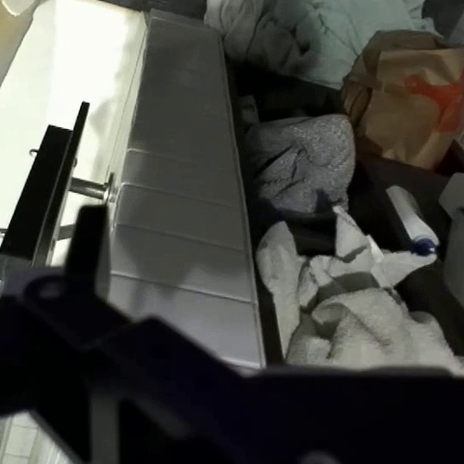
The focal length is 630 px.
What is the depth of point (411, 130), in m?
0.997
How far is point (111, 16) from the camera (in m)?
1.230
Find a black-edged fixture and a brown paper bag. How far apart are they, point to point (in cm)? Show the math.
Black-edged fixture: at (44, 190), depth: about 74.2 cm
Brown paper bag: at (409, 99), depth: about 99.8 cm
Offset in the image plane: about 54.5 cm
Depth offset = 99.8 - 74.2 = 25.6 cm
Distance = sqrt(offset in the image plane^2 + depth offset^2) = sqrt(54.5^2 + 25.6^2) = 60.2 cm
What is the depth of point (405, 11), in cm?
116.8
